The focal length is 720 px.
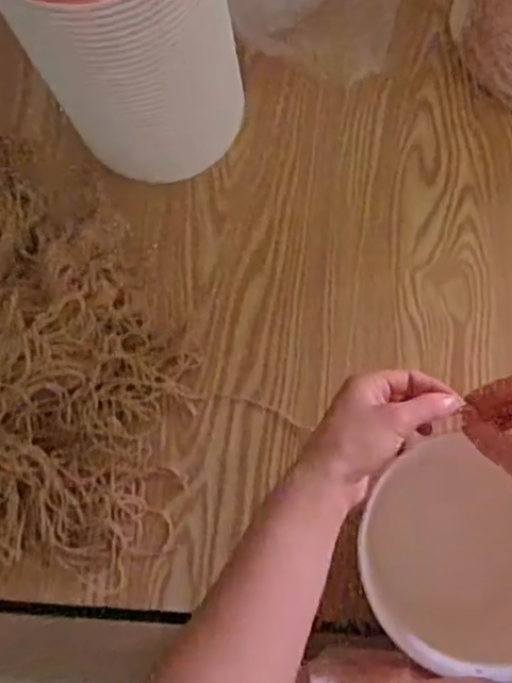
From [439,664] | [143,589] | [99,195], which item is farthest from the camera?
[99,195]

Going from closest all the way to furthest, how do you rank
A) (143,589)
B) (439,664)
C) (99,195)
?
(439,664), (143,589), (99,195)

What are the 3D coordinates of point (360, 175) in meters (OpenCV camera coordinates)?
(0.099, -0.158, 0.674)

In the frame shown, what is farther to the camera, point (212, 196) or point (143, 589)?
point (212, 196)

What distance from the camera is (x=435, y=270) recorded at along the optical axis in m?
0.651

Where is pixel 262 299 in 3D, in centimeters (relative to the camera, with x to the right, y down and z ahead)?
(0.7, -3.9, 65.8)

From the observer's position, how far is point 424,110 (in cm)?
68.1

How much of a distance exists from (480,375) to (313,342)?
152 millimetres

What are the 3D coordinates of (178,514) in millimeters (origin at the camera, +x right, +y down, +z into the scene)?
(-66, 148, 625)

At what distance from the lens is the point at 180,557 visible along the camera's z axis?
0.618 m

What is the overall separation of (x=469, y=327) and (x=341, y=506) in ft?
0.863

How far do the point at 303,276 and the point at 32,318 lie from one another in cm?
23.9

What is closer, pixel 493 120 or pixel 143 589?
pixel 143 589

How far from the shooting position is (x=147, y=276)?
0.658 metres

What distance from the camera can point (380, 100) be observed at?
682 millimetres

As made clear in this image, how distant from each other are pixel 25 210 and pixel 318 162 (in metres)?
0.275

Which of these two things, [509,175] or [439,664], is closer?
[439,664]

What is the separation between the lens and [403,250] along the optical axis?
0.657 metres

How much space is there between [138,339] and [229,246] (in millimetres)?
121

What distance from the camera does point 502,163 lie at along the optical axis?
67.7cm

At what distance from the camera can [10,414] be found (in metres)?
0.608

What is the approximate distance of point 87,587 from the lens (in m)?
0.615
